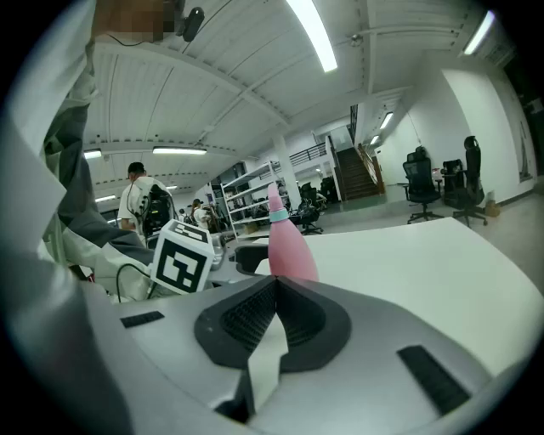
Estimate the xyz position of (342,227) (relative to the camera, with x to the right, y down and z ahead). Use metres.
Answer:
(1.464, 0.288, 2.578)

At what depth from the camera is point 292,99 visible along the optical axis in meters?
2.100

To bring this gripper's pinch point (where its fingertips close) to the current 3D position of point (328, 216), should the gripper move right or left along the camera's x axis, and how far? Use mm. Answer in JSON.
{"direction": "right", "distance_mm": 1302}

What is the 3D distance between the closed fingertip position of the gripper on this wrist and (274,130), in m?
3.664

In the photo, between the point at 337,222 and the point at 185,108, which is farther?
the point at 337,222

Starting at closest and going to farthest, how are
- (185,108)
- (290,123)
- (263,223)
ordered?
(185,108) → (290,123) → (263,223)

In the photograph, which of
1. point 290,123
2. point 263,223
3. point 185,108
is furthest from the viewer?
point 263,223

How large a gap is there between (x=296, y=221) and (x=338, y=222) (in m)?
1.154

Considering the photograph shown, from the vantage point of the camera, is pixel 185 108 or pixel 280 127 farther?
pixel 280 127

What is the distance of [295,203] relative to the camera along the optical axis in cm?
302.2

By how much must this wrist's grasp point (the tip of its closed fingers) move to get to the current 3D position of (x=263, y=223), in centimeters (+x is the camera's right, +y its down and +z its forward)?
(-35.2, 26.2, 394.8)

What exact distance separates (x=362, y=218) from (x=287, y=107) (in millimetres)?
2965

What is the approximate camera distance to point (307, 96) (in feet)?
6.701

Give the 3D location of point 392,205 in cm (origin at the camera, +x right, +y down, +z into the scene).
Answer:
(248.2, -18.5, 213.6)

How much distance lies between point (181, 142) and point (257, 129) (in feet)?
6.188

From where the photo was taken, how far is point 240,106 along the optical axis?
1.987 m

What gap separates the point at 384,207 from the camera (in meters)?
2.232

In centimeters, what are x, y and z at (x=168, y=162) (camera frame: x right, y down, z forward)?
(-289.9, -141.0, 279.6)

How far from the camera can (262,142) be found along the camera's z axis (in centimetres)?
323.2

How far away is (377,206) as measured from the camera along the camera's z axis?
2.322 meters

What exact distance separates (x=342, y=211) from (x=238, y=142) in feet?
10.700

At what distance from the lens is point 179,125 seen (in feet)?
6.106

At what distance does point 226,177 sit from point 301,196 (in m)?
3.201

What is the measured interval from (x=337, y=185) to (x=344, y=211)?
1.679 m

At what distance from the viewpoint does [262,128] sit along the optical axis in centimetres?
292.3
